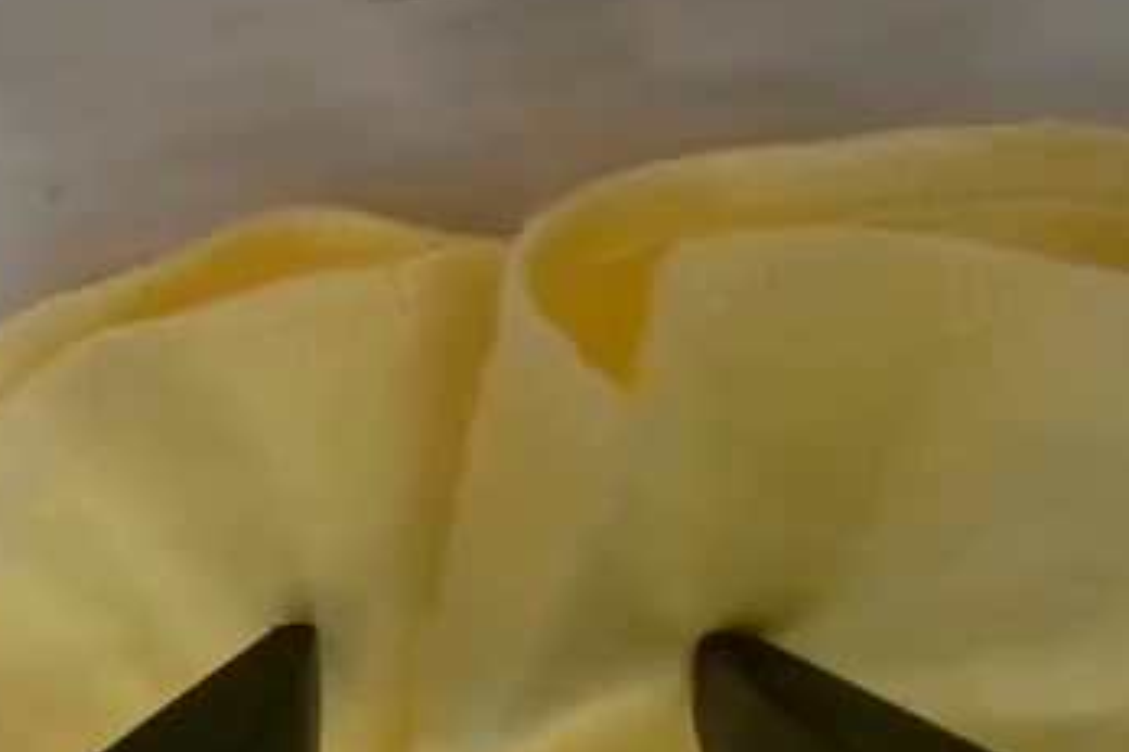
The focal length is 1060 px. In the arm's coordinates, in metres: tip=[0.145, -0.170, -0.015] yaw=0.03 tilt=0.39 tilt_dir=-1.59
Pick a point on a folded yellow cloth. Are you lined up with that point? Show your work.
Folded yellow cloth: pixel (684, 519)
Going straight down, the gripper lands at: (523, 679)
Offset right in the picture: about 0.014 m
Offset up in the picture: about 0.022 m
Picture right, in the arm's axes = (cos(yaw), sin(yaw)) = (cos(0.03), sin(0.03)) = (1.000, 0.030)
Picture up, in the arm's axes = (-sin(yaw), cos(yaw)) = (-0.030, 1.000)
Move = offset right * picture right + offset up * picture up = 0.014 * (1.000, 0.030) + 0.022 * (-0.030, 1.000) = (0.013, 0.022) m
Goal = tip + move = (0.145, -0.170) + (0.013, 0.022) = (0.158, -0.148) m
Length of the move = sqrt(0.013^2 + 0.022^2) = 0.026 m
Lined up (within 0.02 m)? 0.026 >= 0.02, so no
